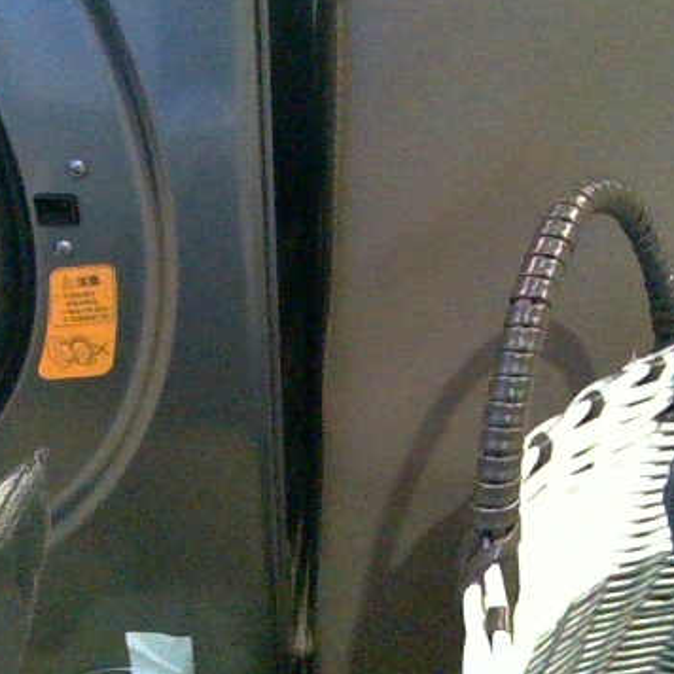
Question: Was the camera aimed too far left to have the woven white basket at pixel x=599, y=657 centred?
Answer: yes

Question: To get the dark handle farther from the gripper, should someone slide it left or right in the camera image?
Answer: right

